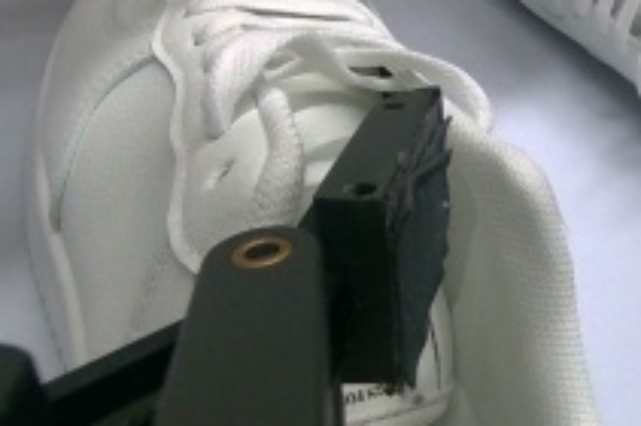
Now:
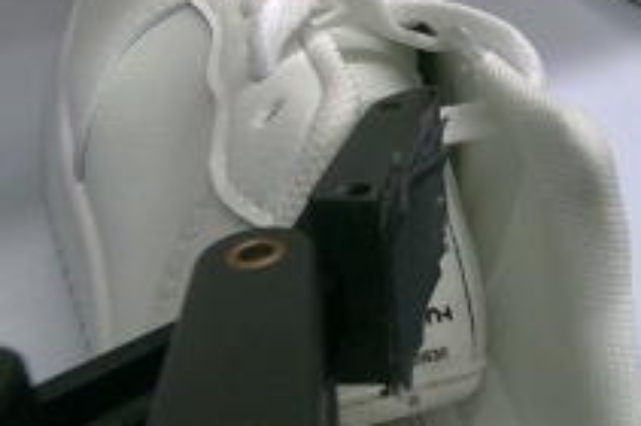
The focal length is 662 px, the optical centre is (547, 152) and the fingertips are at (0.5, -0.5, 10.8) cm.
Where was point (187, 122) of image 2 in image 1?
[153, 176]
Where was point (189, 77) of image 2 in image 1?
[155, 133]
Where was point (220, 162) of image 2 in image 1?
[177, 221]
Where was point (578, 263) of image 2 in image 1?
[525, 294]
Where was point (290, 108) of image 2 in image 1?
[239, 168]
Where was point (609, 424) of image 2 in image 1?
out of view
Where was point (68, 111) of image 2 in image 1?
[44, 164]
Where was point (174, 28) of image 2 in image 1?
[141, 84]
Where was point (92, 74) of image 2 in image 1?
[66, 128]
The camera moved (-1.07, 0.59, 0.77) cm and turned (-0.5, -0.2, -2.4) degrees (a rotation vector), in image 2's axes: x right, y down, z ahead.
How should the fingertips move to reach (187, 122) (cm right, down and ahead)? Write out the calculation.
Match in image 1: (153, 176)
Lens distortion: small
With the camera's turn undone = (153, 176) rotated by (0.5, 0.2, 2.4) degrees = (156, 154)
Parallax in y = 154 − 122 = 32 px
Pixels from centre = 154 − 152 = 2 px
Depth = (focal length × move down − pixels from centre × move ahead) / parallax = (662 × 0.59 − 2 × 0.77) / 32 = (390.58 − 1.54) / 32 = 389.04 / 32 = 12.2 cm
Right of the camera = (x − centre x) × depth / focal length = (187 − 547) × 12.2 / 662 = -6.6 cm
Down from the camera = (y − centre y) × depth / focal length = (122 − 152) × 12.2 / 662 = -0.6 cm
Offset = (right, down, depth) − fingertips = (-6.6, -0.6, 12.2) − (0.5, -0.5, 10.8) = (-7.1, -0.1, 1.4) cm
Between the fingers? no
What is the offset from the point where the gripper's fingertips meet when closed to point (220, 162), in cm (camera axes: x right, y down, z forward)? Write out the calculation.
Match in image 1: (177, 221)
Lens distortion: small
With the camera's turn undone = (177, 221) rotated by (0.5, 0.2, 2.4) degrees = (178, 200)
Parallax in x = 178 − 220 = -42 px
Pixels from centre = 178 − 547 = -369 px
Depth = (focal length × move right − pixels from centre × move ahead) / parallax = (662 × (-1.07) − (-369) × 0.77) / (-42) = (-708.34 − (-284.13)) / (-42) = -424.21 / (-42) = 10.1 cm
Right of the camera = (x − centre x) × depth / focal length = (220 − 547) × 10.1 / 662 = -5.0 cm
Down from the camera = (y − centre y) × depth / focal length = (162 − 152) × 10.1 / 662 = 0.2 cm
Offset = (right, down, depth) − fingertips = (-5.0, 0.2, 10.1) − (0.5, -0.5, 10.8) = (-5.5, 0.7, -0.7) cm
Between the fingers? no
